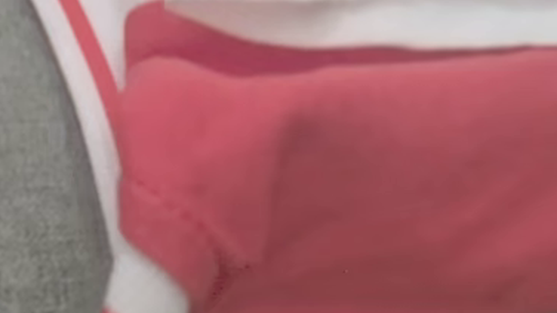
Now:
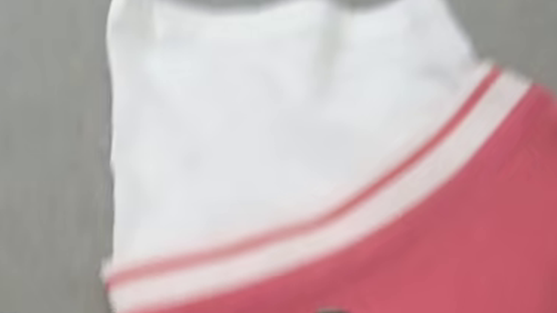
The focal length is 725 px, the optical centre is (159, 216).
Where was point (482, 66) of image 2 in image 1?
out of view
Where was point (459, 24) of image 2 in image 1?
out of view
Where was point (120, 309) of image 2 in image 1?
out of view
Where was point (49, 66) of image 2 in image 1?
out of view
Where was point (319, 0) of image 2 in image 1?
out of view
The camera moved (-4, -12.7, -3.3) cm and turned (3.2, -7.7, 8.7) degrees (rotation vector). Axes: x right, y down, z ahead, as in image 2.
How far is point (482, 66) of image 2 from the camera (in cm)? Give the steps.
Same point in image 1: out of view, so can't triangulate
Depth by eye ~ 26.3 cm
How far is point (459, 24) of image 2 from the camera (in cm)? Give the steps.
Same point in image 1: out of view, so can't triangulate
Depth by eye ~ 27.6 cm
